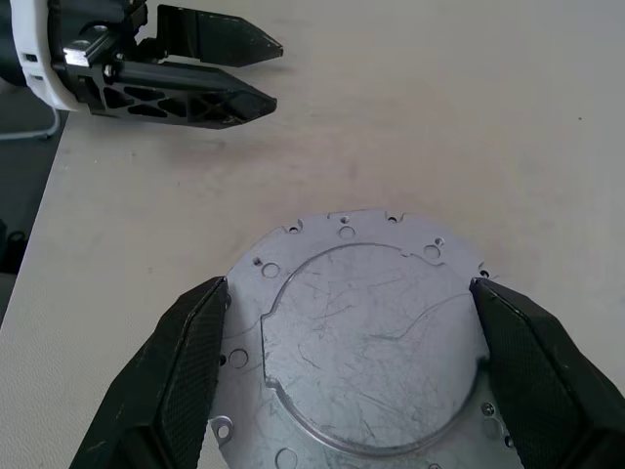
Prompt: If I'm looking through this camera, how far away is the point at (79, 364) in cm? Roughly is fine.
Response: roughly 15 cm

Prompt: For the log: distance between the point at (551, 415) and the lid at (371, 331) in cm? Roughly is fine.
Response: roughly 4 cm

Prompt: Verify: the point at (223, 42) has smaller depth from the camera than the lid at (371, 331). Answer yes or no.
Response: no

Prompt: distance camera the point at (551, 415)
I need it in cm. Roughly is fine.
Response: roughly 7 cm

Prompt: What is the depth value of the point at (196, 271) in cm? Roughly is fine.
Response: roughly 17 cm

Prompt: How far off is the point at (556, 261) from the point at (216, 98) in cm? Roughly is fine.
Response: roughly 16 cm

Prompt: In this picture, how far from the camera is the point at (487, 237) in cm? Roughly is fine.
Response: roughly 18 cm

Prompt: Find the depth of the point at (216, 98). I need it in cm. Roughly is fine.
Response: roughly 17 cm

